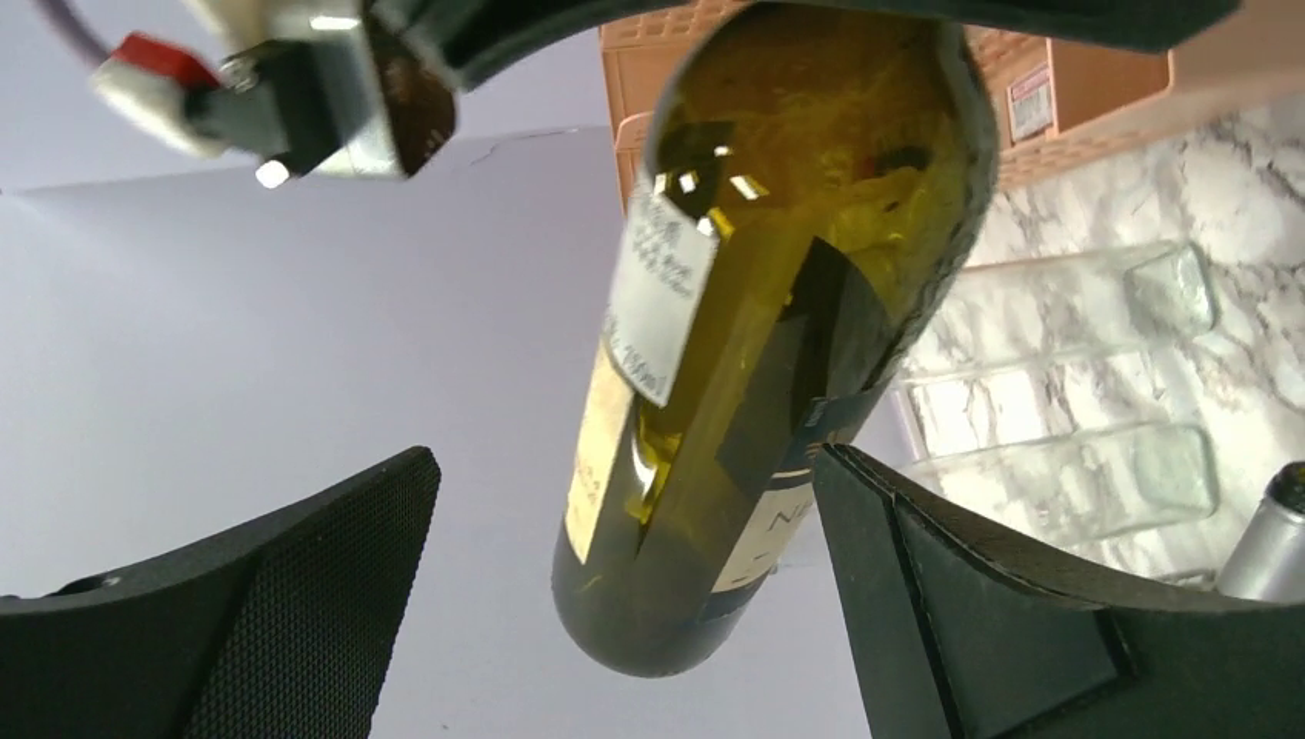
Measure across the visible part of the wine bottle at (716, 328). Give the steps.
True size: about 6.5 cm
Opposite edges: (610, 298), (889, 377)
Size in pixels = sqrt((889 - 610)^2 + (377 - 298)^2) = 290 px
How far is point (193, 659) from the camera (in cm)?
7.0
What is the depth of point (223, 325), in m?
0.70
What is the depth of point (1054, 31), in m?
0.10
